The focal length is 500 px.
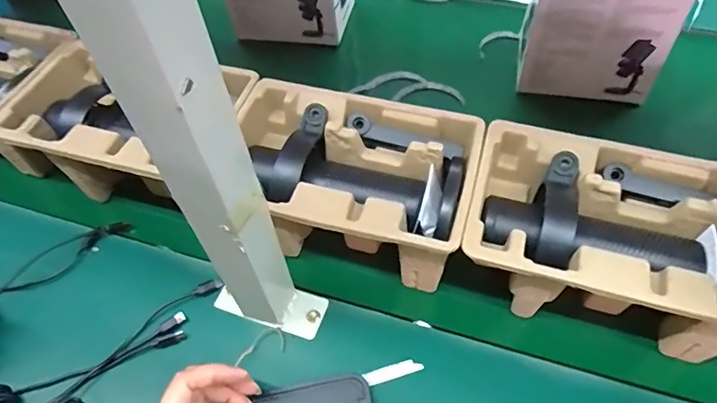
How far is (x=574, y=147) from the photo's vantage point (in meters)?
0.429

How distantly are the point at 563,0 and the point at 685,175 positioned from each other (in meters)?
0.211

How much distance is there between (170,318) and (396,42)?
1.868ft

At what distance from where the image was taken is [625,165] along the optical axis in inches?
16.61

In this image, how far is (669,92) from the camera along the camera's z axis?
0.722m

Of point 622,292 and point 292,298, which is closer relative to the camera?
point 622,292

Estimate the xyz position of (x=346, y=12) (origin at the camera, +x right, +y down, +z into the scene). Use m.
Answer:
(-0.017, -0.267, 0.689)

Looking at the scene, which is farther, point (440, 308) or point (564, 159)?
point (440, 308)

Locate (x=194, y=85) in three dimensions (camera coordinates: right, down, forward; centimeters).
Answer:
(-7.7, -5.4, 23.1)

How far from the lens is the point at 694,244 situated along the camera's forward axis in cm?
41.5

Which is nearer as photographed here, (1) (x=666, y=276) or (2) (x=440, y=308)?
(1) (x=666, y=276)

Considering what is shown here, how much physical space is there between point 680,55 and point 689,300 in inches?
19.73

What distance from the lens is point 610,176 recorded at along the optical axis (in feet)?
1.376

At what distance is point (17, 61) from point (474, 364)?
56.8cm

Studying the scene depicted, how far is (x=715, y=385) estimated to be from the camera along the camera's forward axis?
1.392ft

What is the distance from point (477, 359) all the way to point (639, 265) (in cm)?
15.7

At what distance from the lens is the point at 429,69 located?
2.831ft

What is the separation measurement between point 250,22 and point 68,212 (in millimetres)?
328

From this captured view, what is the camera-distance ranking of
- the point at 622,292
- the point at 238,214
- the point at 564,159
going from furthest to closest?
the point at 564,159, the point at 622,292, the point at 238,214

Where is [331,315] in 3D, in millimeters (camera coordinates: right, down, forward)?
(-24, 102, 456)

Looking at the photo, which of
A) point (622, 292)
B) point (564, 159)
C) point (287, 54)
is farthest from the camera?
point (287, 54)

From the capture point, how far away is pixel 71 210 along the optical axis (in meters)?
0.591

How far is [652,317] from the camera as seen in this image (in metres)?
0.439
